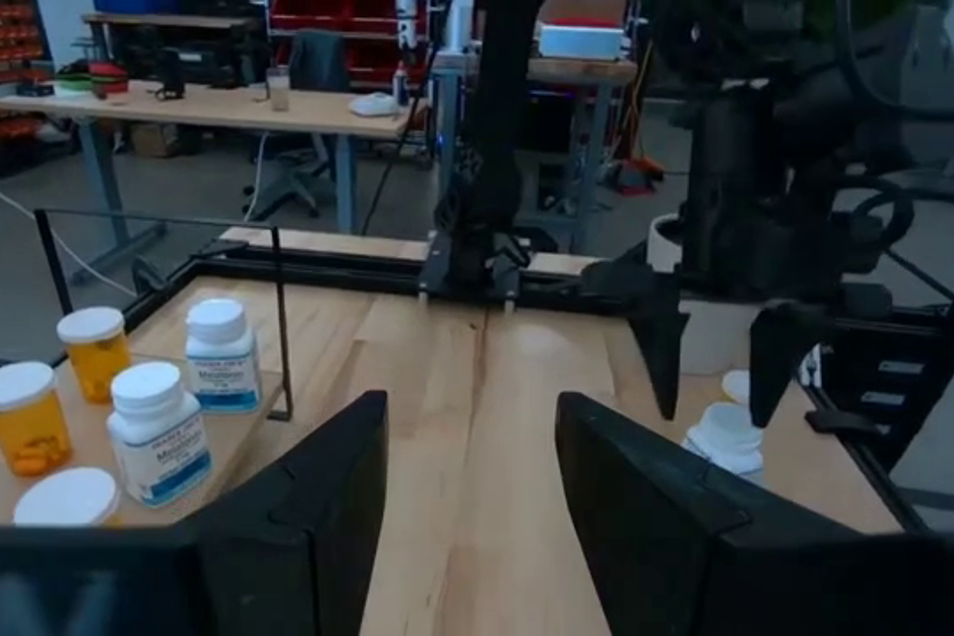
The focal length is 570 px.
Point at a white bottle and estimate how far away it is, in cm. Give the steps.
Location: (156, 430)
Edges: (138, 366), (176, 497)
Apparent span = √((176 - 138)² + (497 - 366)²) = 136 px
Real span ≈ 9.0 cm
Depth = focal length × real span / apparent span = 570 × 9.0 / 136 = 37.7 cm
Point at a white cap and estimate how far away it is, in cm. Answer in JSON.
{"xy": [20, 382], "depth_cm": 36.7}
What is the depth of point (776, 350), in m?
0.366
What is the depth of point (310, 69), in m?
3.341
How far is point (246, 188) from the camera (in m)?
3.850
